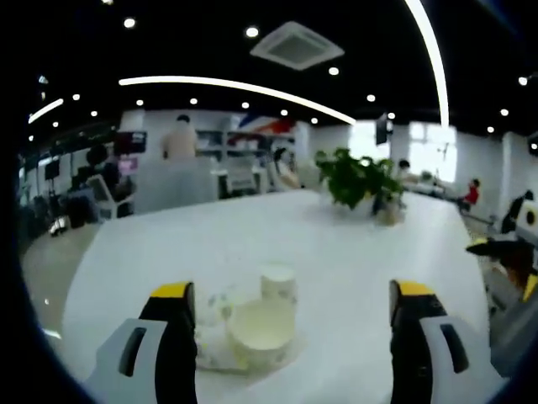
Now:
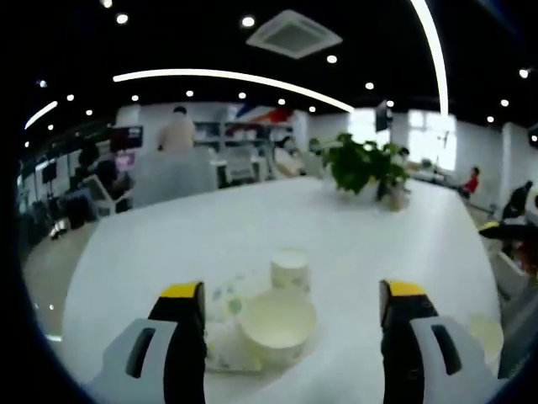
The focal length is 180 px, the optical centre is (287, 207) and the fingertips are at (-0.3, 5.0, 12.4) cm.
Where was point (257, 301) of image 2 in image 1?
[246, 308]
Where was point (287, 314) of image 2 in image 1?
[271, 321]
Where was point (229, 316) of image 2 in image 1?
[221, 321]
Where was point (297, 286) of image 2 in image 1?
[283, 297]
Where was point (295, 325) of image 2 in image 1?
[278, 331]
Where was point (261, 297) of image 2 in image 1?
[250, 305]
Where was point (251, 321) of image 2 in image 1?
[240, 325]
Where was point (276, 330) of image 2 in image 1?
[262, 334]
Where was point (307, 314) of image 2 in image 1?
[289, 322]
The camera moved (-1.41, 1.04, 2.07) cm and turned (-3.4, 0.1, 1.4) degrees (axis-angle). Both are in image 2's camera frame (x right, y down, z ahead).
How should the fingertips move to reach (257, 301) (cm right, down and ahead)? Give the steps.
Match in image 1: (246, 308)
Lens distortion: too large to triangulate
Estimated depth ≈ 16.4 cm
Right of the camera ≈ -3.1 cm
Down from the camera ≈ 9.7 cm
Offset = (right, down, depth) − fingertips = (-3.1, 9.7, 16.4) − (-0.3, 5.0, 12.4) = (-2.8, 4.7, 4.0) cm
If I closed now, would that point be between the fingertips? no
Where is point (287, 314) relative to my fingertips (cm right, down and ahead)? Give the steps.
Match in image 1: (271, 321)
Lens distortion: too large to triangulate
Estimated depth ≈ 15.0 cm
Right of the camera ≈ -0.1 cm
Down from the camera ≈ 10.3 cm
Offset = (right, down, depth) − fingertips = (-0.1, 10.3, 15.0) − (-0.3, 5.0, 12.4) = (0.2, 5.3, 2.6) cm
If I closed now, would that point be between the fingertips? no
